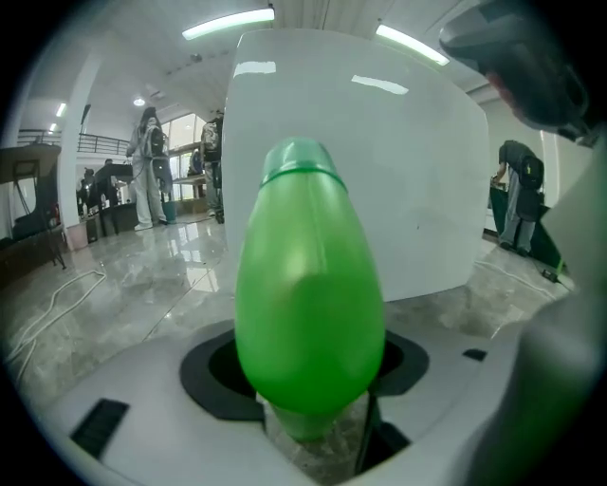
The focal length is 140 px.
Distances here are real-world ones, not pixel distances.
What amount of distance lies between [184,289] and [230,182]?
31.4 centimetres

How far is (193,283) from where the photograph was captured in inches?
13.15

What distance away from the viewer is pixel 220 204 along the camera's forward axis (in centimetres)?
202.1

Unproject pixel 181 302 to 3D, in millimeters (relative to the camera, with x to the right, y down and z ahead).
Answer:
(-288, 138, 257)

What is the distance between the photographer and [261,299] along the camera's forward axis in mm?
105

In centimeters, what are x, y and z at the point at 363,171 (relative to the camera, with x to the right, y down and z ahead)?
(9.0, -11.2, 20.0)

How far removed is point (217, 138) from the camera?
5.374 feet

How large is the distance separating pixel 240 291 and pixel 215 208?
243.2 centimetres

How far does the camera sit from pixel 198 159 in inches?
126.11

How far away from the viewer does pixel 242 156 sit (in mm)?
189

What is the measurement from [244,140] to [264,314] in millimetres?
236

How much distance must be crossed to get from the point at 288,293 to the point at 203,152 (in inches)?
104.66

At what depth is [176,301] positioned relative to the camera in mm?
255

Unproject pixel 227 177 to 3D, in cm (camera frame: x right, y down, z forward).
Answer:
(-12.3, -10.3, 19.7)

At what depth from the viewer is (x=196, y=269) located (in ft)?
1.349

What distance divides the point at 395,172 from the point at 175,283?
58.7 centimetres

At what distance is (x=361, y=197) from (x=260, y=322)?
21.2 centimetres

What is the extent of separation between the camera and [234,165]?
192 mm

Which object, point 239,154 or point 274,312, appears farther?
point 239,154
